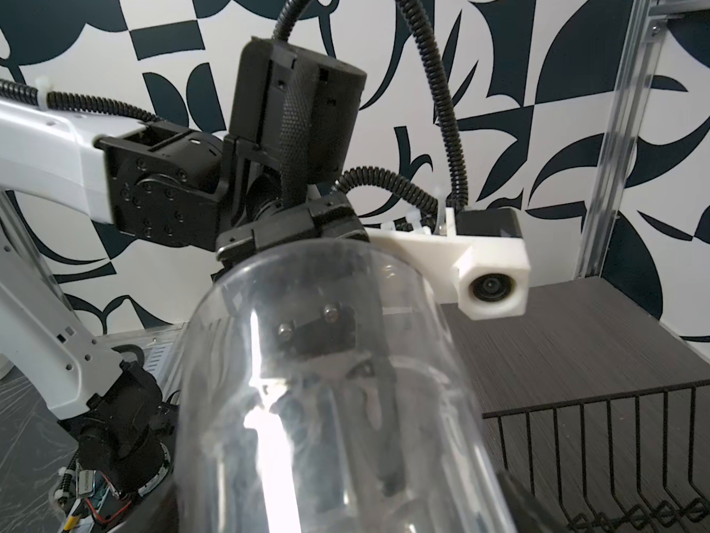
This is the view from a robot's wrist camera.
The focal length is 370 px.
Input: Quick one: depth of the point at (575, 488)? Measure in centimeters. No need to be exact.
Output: The point at (575, 488) sits 38 centimeters from the camera.
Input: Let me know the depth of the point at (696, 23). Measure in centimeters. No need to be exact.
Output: The distance between the lens and the point at (696, 23) is 52 centimeters.
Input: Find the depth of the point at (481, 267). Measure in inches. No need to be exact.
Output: The range from the camera to the point at (481, 267) is 7 inches.
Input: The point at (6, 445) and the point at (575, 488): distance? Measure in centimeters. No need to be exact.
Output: Taking depth into account, the point at (6, 445) and the point at (575, 488) are 74 centimeters apart.
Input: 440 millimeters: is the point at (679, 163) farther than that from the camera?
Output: yes
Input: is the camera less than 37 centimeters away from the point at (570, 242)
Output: no
